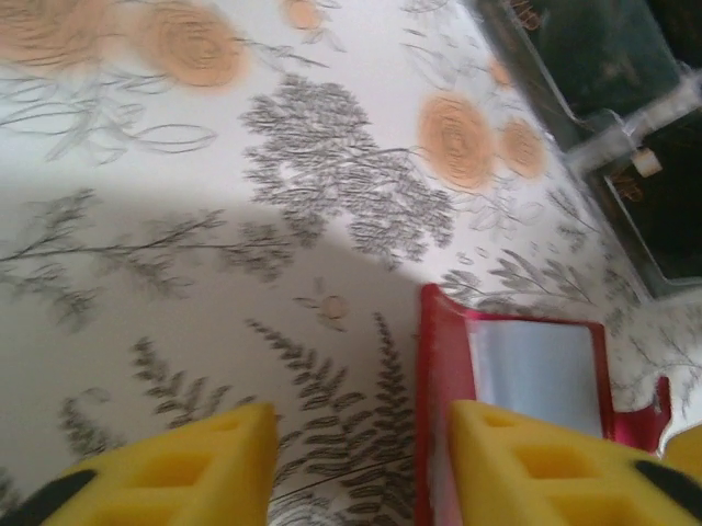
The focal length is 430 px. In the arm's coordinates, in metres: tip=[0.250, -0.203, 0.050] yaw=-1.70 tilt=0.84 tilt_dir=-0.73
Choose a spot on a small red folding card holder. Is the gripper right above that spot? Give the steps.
Small red folding card holder: at (444, 364)
Spot straight below the gripper: (294, 405)
Error right in the picture ≈ 0.054 m
Error up in the picture ≈ 0.010 m
Picture right, in the arm's axes = (cos(yaw), sin(yaw)) = (cos(-1.70), sin(-1.70)) = (-0.129, -0.992)
Picture up, in the arm's axes = (-sin(yaw), cos(yaw)) = (0.992, -0.129)
Move = error right × picture right + error up × picture up = 0.054 × (-0.129, -0.992) + 0.010 × (0.992, -0.129) = (0.003, -0.055) m
Goal = tip + move = (0.250, -0.203) + (0.003, -0.055) = (0.253, -0.258) m
Distance to move = √(0.003² + (-0.055)²) = 0.055 m
Lined up (within 0.02 m)? 0.055 ≥ 0.02, so no
